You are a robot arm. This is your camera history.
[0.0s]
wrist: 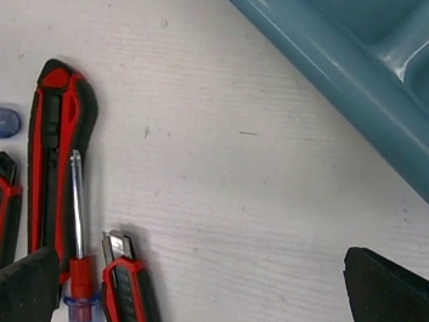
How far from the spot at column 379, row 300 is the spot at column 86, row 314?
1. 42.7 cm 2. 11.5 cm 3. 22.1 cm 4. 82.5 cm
3

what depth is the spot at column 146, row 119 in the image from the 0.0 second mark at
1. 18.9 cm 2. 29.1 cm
2

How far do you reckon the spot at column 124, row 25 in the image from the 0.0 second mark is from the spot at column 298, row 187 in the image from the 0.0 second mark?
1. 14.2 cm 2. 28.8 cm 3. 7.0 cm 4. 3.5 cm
1

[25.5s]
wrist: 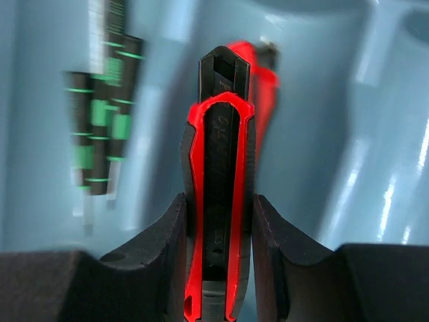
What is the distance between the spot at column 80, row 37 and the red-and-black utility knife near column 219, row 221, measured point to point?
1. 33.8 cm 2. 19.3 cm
2

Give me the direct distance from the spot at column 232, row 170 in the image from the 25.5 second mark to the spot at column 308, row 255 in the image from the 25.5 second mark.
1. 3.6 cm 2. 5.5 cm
2

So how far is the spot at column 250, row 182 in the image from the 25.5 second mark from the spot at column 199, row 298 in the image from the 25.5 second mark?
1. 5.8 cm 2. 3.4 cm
1

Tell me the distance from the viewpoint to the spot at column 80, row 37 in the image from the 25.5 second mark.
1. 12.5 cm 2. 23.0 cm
2

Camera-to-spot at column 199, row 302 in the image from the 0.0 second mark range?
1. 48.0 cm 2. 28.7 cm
2

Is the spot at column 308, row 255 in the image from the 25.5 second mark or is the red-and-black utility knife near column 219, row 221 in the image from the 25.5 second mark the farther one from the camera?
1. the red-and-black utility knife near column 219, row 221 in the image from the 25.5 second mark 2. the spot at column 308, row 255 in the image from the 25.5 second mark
1

